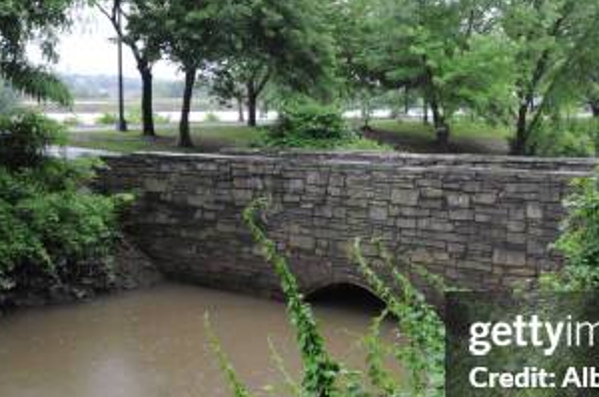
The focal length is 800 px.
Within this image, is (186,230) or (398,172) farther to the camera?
(186,230)

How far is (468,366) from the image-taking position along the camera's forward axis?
3.32m

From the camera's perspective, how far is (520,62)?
66.0 ft

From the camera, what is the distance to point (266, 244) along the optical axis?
381 cm

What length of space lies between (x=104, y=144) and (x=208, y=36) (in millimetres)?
4367

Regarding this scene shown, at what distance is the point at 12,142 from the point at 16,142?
56 millimetres

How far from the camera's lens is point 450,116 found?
20.2 meters

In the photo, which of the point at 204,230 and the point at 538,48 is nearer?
the point at 204,230

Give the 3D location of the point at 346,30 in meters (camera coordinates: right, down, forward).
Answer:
(1.25, -4.40, 21.10)

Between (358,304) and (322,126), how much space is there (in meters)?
7.63

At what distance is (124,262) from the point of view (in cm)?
1367

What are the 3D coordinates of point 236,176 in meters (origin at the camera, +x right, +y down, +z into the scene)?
(-0.98, -0.34, 12.58)

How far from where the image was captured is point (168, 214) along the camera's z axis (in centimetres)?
1366

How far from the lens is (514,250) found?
366 inches

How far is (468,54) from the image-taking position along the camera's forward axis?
1833cm

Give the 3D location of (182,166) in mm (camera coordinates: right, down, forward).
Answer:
(-1934, -524, 13371)

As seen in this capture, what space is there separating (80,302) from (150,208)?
2.17 m

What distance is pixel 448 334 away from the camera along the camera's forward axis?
139 inches

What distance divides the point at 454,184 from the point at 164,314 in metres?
4.84

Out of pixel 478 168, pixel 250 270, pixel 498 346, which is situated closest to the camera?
pixel 498 346

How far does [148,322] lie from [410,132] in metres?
17.5

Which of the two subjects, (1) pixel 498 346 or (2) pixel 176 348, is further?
(2) pixel 176 348

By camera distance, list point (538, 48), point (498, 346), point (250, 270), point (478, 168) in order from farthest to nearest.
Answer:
point (538, 48)
point (250, 270)
point (478, 168)
point (498, 346)
